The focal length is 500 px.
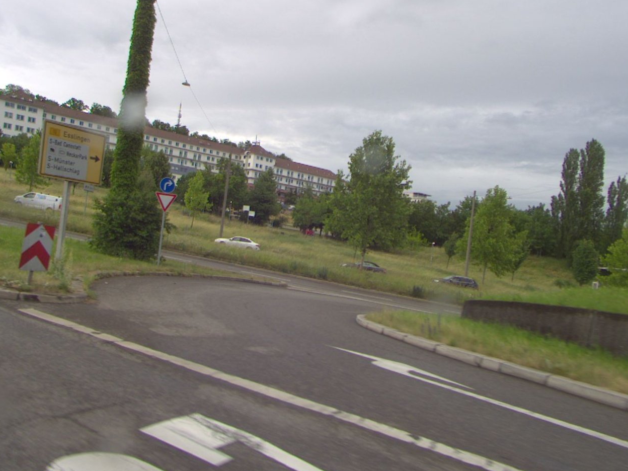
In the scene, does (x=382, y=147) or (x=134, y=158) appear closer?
(x=134, y=158)

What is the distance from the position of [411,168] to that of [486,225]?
28131 millimetres

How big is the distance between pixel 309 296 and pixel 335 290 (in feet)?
23.1

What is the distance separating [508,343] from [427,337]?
1476 mm

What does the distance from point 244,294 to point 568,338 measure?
9.62 meters

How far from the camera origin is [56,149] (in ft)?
44.1

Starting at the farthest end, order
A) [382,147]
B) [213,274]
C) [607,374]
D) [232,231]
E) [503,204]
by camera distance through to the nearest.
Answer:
1. [232,231]
2. [503,204]
3. [382,147]
4. [213,274]
5. [607,374]

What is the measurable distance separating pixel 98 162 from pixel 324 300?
10.5 metres

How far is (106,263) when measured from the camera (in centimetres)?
1520

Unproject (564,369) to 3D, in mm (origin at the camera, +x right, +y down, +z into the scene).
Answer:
(3685, 1907, 7621)

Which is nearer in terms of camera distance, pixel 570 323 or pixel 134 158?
pixel 570 323

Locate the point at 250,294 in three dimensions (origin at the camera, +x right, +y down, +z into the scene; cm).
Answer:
(-210, 188, 1629)

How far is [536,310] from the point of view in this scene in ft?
34.3

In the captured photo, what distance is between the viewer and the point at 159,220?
2005cm

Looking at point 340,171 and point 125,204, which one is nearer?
point 125,204

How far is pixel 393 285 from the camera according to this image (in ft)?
110

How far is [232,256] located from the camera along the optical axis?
110 ft

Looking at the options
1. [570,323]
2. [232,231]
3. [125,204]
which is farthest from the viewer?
[232,231]

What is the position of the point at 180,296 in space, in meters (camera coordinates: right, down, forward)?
(-3.15, 1.39, 11.55)

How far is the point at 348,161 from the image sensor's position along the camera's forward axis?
37242 mm

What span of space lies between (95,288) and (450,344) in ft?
24.2

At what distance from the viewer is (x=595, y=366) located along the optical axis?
7.95m

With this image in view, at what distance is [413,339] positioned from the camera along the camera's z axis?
986 cm
